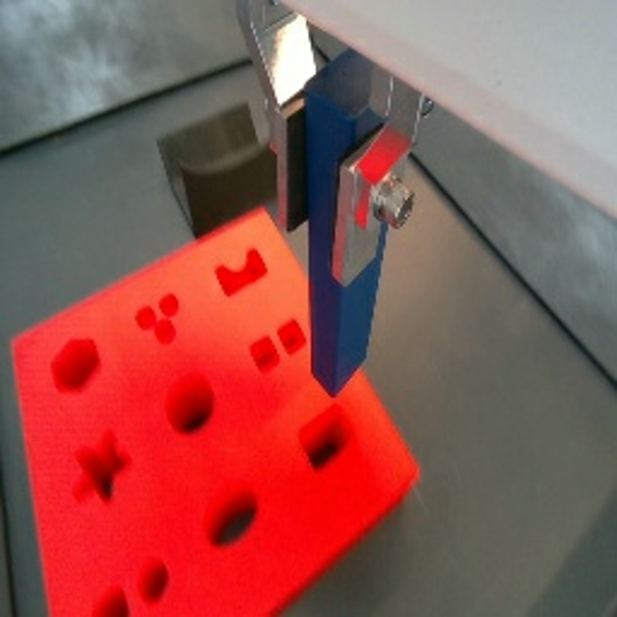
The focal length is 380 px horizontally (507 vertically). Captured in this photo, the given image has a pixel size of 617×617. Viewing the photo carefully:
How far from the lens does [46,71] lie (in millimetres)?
481

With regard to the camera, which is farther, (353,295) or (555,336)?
(555,336)

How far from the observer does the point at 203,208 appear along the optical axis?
40.1cm

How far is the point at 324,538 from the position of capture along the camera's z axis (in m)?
0.24

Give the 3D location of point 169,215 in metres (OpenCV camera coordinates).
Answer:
(-0.152, -0.083, 0.436)

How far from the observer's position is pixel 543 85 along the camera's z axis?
63 mm

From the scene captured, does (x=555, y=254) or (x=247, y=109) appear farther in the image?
(x=247, y=109)

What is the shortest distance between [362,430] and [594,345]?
25.7 centimetres

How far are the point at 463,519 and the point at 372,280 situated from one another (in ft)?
0.66

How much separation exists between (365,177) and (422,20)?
0.124 feet

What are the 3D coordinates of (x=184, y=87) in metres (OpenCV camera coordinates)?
(-0.173, -0.248, 0.555)

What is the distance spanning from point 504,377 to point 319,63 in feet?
1.47

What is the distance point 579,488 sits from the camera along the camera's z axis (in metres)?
0.31

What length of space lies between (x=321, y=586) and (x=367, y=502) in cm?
6.4

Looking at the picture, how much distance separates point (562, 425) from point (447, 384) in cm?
10.2

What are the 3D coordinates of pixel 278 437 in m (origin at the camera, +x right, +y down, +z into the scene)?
(-0.016, 0.068, 0.269)

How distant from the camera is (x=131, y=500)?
246 mm

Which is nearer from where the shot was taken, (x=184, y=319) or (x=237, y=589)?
(x=237, y=589)

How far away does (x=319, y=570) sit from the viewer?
0.24 m

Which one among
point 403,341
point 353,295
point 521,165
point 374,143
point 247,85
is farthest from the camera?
point 247,85

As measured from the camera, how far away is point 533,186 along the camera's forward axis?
40.4 cm

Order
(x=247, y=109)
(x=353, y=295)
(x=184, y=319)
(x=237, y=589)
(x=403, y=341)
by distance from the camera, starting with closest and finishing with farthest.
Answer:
(x=353, y=295) → (x=237, y=589) → (x=184, y=319) → (x=403, y=341) → (x=247, y=109)

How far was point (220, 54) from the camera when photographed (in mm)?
566
